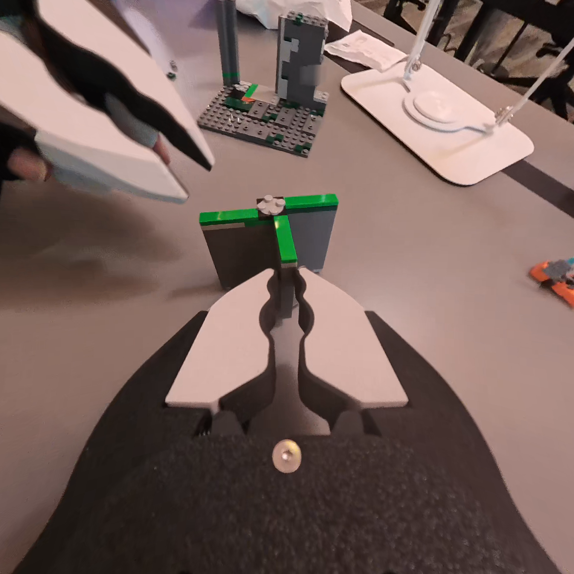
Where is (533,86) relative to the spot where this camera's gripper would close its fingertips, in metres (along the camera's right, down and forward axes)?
(0.261, -0.204, 0.111)

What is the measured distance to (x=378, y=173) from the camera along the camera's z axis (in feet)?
0.856

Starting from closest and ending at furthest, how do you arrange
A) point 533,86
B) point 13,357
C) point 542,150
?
point 13,357 → point 533,86 → point 542,150

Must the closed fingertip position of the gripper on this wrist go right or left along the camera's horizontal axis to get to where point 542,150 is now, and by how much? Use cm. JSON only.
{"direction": "right", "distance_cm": 32.9}

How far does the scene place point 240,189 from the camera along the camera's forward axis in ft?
0.763

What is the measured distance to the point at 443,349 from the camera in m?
0.184

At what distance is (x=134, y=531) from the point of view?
4.0 centimetres

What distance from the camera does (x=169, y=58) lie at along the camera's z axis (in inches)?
12.48

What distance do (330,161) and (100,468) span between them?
28.7 centimetres

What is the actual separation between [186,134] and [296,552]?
159 millimetres

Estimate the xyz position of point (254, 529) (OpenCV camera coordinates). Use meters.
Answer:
(-0.005, 0.041, 0.040)

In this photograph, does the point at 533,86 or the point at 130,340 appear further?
the point at 533,86

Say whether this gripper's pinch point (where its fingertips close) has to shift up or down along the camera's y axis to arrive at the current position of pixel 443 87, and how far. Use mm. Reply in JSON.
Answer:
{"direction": "up", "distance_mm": 275}

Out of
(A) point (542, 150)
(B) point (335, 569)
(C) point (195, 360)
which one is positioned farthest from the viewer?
(A) point (542, 150)

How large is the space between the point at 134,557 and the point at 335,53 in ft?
1.675

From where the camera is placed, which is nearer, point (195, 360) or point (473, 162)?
point (195, 360)

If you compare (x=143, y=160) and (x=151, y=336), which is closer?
(x=143, y=160)

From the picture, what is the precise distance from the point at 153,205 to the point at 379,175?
0.747ft

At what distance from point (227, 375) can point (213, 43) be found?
47.0cm

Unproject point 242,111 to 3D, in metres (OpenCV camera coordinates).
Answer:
(-0.052, -0.202, 0.278)

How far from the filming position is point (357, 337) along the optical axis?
0.083m

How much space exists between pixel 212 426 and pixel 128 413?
21mm

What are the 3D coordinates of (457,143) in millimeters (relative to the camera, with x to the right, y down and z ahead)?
(206, -173, 291)

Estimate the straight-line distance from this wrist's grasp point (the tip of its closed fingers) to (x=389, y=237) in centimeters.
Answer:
13.1

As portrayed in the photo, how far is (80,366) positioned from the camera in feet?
0.508

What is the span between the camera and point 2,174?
0.378ft

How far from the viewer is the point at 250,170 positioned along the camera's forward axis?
0.802ft
